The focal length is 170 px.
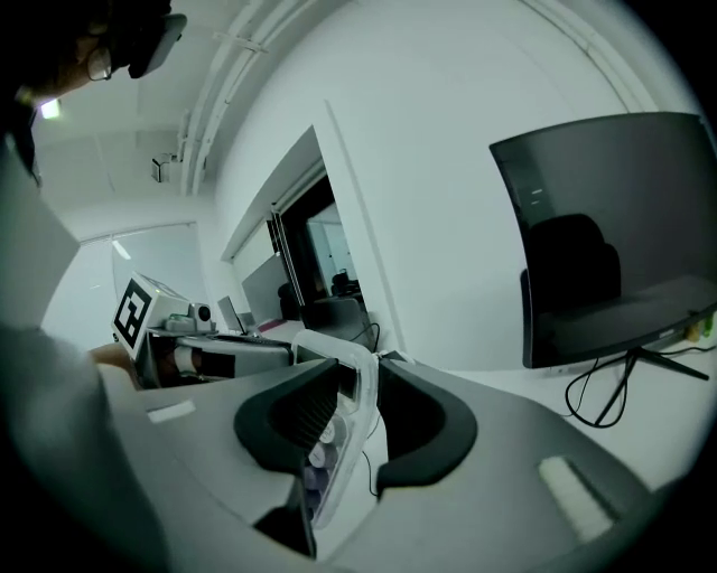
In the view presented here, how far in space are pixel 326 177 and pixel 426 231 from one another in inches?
26.36

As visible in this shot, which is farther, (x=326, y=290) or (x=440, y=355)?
(x=326, y=290)

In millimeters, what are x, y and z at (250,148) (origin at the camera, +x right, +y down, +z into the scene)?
(-798, -976, 897)

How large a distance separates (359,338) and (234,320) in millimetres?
1459

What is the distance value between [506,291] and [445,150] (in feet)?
1.35

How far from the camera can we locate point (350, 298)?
547 mm

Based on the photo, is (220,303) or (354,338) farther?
(220,303)

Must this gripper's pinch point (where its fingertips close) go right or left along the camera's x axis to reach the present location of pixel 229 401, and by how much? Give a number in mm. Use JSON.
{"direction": "left", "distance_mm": 41}

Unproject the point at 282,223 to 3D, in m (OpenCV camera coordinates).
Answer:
(-0.558, -0.431, 1.110)

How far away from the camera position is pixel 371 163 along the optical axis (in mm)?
490

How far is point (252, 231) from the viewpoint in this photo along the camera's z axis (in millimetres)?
1338

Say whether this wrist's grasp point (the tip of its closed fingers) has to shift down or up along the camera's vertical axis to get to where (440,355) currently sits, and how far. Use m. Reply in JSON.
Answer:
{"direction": "down", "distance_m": 0.178}

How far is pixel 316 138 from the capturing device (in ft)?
2.07

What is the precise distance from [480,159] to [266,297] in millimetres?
845

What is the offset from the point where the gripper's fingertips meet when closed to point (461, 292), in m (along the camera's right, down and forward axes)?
(0.284, -0.028, 0.326)

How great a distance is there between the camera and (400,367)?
3.54 inches

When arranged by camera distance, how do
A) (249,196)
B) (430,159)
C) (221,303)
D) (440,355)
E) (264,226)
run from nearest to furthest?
1. (430,159)
2. (440,355)
3. (249,196)
4. (264,226)
5. (221,303)

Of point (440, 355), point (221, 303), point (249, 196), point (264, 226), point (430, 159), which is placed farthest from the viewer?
point (221, 303)

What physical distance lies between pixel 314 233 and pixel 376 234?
568 millimetres

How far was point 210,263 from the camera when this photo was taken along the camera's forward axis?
166.8 centimetres

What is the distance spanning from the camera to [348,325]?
565 mm

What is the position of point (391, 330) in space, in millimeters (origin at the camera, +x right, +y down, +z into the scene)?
(104, 162, 568)

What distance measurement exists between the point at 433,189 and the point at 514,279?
12.61 inches

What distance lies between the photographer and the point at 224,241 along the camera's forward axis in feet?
5.05

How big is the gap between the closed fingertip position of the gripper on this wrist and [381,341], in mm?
520

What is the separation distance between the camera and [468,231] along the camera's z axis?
39.0 cm
